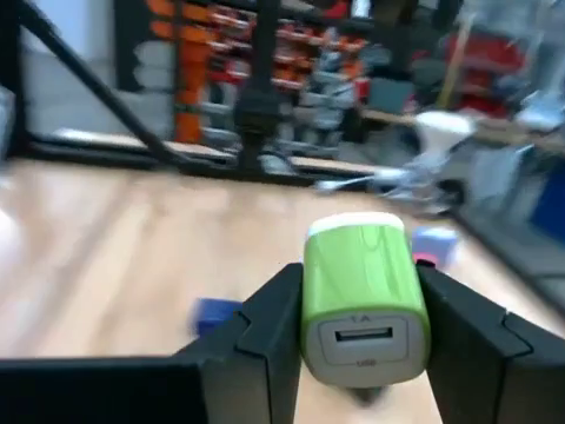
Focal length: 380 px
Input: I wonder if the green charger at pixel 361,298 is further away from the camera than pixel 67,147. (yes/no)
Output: No
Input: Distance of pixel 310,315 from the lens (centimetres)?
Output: 8.0 cm
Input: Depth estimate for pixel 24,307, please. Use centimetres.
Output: 35.0 cm
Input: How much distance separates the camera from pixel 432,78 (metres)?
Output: 2.783 m
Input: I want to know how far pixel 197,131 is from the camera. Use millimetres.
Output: 2618 mm
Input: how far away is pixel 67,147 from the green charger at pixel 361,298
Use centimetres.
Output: 71.2 cm
